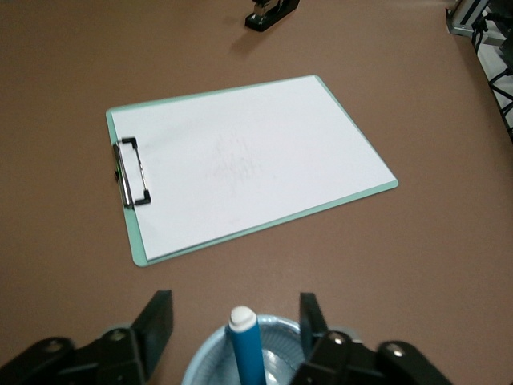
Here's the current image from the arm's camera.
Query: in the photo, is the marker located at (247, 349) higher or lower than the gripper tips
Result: Lower.
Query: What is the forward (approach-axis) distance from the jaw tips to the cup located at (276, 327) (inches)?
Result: About 0.6 in.
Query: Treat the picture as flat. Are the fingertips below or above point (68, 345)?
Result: Above.
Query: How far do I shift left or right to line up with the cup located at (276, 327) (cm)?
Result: 2.2 cm right.
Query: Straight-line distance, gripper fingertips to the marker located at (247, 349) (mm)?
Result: About 22 mm.
